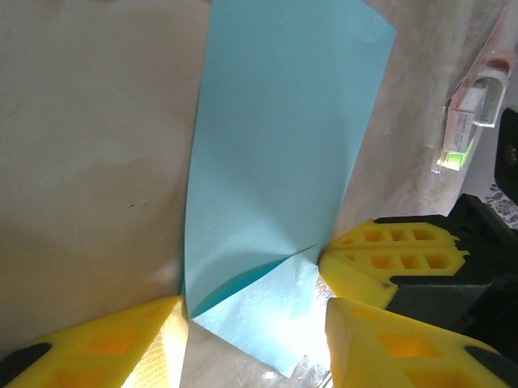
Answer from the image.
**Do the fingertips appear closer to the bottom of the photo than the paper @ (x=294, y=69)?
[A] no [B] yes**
[B]

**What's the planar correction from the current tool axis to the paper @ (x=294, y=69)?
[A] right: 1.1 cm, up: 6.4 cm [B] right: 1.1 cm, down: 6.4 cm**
[A]

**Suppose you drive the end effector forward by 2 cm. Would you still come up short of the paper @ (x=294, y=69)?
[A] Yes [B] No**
[A]

